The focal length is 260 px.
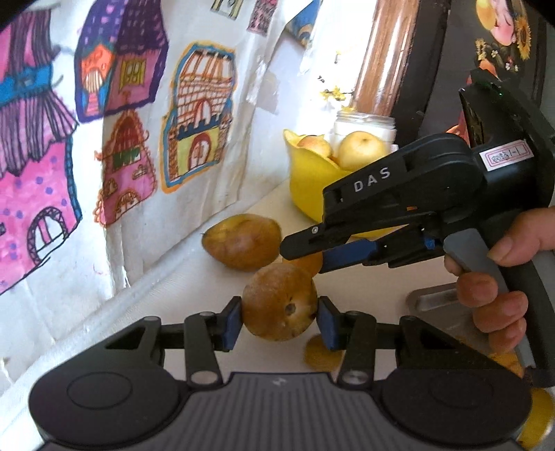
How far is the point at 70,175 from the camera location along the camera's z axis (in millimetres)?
82

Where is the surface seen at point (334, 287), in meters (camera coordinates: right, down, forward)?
(0.054, 0.046, 0.246)

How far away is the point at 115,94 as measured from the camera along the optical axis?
8.6cm

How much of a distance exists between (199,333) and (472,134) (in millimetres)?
203

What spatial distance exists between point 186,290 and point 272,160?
226 millimetres

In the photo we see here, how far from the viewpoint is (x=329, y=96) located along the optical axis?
0.324 m

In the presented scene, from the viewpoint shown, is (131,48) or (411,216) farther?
(411,216)

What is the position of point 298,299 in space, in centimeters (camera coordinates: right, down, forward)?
(1.0, 3.1, 13.5)

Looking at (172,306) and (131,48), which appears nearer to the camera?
(131,48)

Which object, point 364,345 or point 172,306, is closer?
point 364,345

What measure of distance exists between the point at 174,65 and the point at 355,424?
172mm

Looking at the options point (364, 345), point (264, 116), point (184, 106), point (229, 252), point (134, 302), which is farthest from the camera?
point (264, 116)

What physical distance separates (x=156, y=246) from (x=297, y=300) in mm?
102

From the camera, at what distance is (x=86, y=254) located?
10.3cm

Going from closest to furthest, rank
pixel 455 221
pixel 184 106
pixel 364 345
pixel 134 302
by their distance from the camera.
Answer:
1. pixel 364 345
2. pixel 455 221
3. pixel 184 106
4. pixel 134 302

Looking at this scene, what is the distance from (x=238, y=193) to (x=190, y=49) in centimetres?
18.7

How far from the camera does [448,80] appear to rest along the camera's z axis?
1.649 feet

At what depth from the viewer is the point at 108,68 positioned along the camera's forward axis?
0.244 feet

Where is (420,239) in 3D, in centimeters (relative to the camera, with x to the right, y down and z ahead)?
(9.7, -0.1, 15.8)

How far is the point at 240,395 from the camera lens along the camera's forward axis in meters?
0.051

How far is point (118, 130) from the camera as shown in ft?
0.324

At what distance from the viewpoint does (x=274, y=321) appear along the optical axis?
0.131m

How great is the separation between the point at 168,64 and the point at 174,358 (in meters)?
0.177
